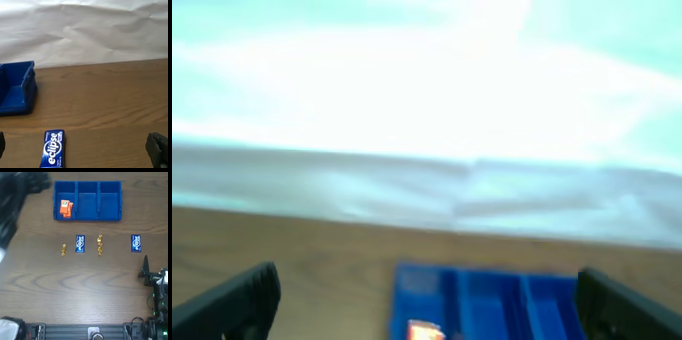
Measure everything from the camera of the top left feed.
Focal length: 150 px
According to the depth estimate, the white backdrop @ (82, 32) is 55.9 cm from the camera.
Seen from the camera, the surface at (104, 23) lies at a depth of 55.3 cm.
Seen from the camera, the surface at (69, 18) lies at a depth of 52.8 cm.
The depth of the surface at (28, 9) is 49.5 cm.
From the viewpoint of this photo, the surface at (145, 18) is 56.5 cm away.
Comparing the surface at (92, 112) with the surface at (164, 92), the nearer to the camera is the surface at (92, 112).
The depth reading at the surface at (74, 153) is 27.5 cm.
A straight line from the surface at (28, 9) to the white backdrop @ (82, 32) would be 19.8 cm long.
